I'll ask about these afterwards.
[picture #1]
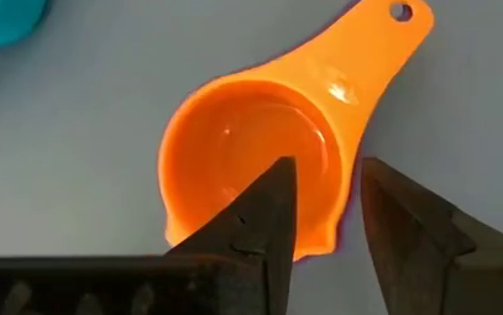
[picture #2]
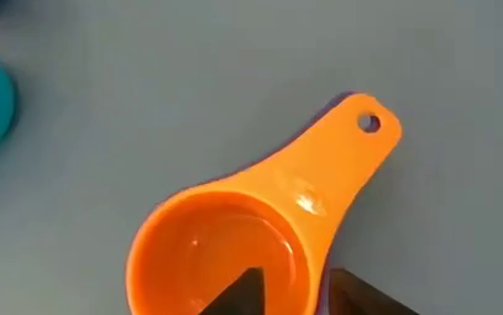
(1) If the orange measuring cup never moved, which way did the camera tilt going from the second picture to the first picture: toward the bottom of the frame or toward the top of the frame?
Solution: toward the bottom of the frame
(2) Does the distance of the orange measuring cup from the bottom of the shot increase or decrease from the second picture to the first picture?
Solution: increase
